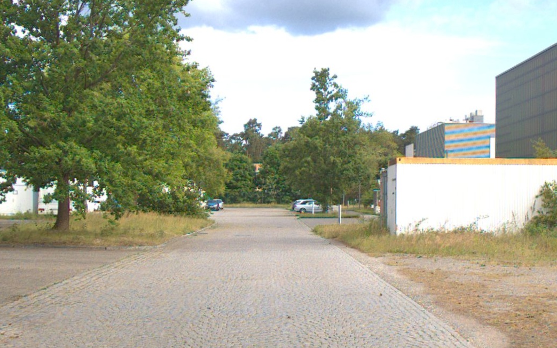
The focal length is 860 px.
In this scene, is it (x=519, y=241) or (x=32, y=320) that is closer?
(x=32, y=320)

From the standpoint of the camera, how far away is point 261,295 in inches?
535

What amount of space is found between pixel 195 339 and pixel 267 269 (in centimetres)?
937

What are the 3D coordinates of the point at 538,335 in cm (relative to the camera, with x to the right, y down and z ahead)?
(295, 174, 968)

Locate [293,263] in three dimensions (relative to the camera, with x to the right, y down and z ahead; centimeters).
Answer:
(36, 203, 2041)

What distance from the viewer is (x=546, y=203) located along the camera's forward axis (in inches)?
1114

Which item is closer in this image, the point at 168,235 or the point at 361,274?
the point at 361,274

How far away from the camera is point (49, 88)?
2923cm

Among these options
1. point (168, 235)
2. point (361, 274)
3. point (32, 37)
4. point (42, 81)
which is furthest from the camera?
point (168, 235)

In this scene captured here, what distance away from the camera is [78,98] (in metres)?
29.0

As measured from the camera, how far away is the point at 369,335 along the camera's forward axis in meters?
9.73

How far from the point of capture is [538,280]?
16086 millimetres

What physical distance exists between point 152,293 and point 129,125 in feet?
43.1

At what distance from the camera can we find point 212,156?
55668 mm

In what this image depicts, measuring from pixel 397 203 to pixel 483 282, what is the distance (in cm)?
1269

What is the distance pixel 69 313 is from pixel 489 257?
12.7 meters

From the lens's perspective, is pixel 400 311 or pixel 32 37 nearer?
pixel 400 311

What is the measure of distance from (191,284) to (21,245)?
13.8 m

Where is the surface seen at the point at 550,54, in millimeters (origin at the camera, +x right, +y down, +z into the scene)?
(16672, -7006, 52837)

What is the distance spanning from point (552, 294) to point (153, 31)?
1857cm

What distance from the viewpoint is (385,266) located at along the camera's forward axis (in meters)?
19.4

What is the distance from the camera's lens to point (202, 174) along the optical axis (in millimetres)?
53999

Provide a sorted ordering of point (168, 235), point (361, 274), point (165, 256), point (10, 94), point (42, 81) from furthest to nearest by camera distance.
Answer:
point (168, 235) → point (42, 81) → point (10, 94) → point (165, 256) → point (361, 274)
